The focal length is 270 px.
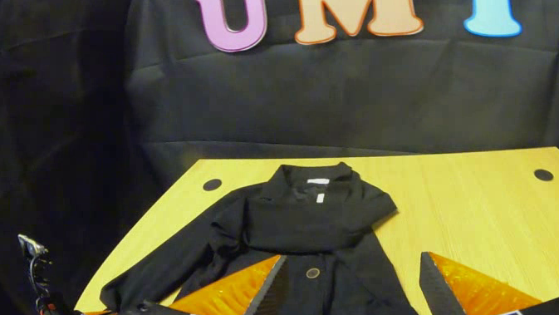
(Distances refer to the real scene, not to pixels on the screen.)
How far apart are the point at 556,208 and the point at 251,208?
64.3 cm

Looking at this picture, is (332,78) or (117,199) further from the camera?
(117,199)

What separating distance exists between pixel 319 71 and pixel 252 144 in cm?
37.4

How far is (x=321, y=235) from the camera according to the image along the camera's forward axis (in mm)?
444

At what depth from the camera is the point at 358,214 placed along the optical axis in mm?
471

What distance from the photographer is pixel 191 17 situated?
0.824 m

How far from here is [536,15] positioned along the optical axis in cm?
38.9

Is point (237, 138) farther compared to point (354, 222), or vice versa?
point (237, 138)

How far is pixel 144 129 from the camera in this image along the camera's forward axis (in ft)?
3.629

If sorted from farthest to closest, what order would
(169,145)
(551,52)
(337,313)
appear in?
1. (169,145)
2. (551,52)
3. (337,313)

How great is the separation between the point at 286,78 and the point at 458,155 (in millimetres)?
555

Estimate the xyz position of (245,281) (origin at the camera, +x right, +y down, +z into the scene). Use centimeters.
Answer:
(-2.0, 6.7, 12.0)

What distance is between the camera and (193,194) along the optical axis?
688 mm

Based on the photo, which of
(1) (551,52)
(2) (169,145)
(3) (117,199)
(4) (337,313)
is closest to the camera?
(4) (337,313)

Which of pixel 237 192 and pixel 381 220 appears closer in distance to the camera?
pixel 381 220

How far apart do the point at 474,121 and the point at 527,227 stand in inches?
16.15

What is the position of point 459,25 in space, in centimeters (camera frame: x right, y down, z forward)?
(43.9, -40.6, 52.2)

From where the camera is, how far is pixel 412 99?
675 mm

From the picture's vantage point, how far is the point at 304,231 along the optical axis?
463mm

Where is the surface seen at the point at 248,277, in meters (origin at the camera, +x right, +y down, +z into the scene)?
(-0.019, 0.066, 0.124)

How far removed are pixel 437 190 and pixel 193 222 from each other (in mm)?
525

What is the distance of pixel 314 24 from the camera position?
0.689 m

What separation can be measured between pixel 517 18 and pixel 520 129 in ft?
1.220
